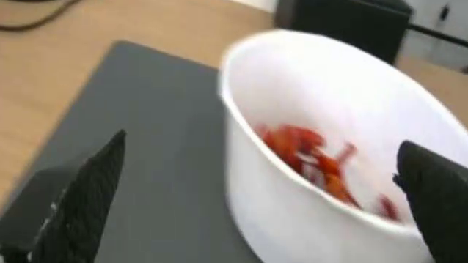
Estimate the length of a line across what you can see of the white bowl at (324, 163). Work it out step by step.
True span ≈ 22.1 cm
Edge pixels: (260, 258), (390, 66)
Span in pixels = √((390 − 260)² + (258 − 66)²) = 232 px
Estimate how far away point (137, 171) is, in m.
0.348
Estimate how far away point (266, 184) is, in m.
0.258
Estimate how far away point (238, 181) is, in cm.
29.3
